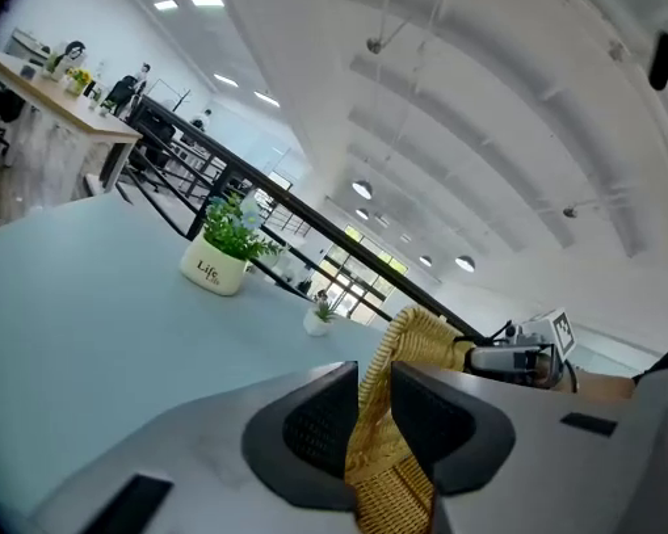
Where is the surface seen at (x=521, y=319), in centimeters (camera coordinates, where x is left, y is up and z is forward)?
(-388.6, -115.0, 297.9)

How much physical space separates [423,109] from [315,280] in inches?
226.38

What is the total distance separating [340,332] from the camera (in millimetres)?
572

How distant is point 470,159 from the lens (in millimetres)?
2995

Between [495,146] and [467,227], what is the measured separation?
300.2cm

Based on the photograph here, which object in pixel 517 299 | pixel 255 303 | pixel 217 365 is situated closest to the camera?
pixel 217 365

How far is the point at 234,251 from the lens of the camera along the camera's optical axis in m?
0.361

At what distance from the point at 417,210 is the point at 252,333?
21.220 feet

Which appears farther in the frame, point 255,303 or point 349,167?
point 349,167

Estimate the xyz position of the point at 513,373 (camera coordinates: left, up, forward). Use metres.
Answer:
(-0.200, -0.126, 0.155)

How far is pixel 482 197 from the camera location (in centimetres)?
357.8

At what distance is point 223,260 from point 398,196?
21.003ft

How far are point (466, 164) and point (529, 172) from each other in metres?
1.275

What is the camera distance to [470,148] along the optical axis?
2664 mm

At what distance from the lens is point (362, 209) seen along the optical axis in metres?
6.464

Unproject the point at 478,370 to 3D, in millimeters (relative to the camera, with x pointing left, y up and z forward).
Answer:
(-155, -118, 169)

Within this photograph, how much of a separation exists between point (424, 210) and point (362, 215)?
6.737ft

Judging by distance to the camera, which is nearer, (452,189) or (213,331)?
(213,331)

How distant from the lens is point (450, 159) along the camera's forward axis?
339.8 centimetres

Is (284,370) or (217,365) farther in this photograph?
(284,370)

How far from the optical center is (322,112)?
357.0 cm

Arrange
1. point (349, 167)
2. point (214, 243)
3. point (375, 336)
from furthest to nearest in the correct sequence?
point (349, 167), point (375, 336), point (214, 243)

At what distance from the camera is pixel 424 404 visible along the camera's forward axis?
0.071m
